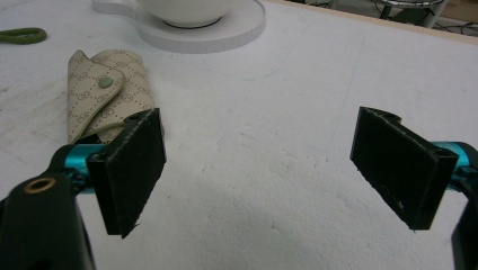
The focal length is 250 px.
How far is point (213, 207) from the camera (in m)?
0.149
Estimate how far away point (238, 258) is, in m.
0.130
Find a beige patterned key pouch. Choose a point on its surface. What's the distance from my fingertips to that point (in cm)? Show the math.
Where the fingertips would meet: pixel (258, 149), depth: about 11.2 cm
Beige patterned key pouch: pixel (108, 86), depth: about 17.6 cm
Ahead = object depth - fingertip depth = 17.6 - 11.2 = 6.4 cm
Right of the fingertips: about -10.3 cm
Down from the fingertips: about -4.2 cm
Total distance = sqrt(ahead^2 + right^2 + down^2) = sqrt(6.4^2 + (-10.3)^2 + (-4.2)^2) = 12.8 cm
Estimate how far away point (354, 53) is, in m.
0.275
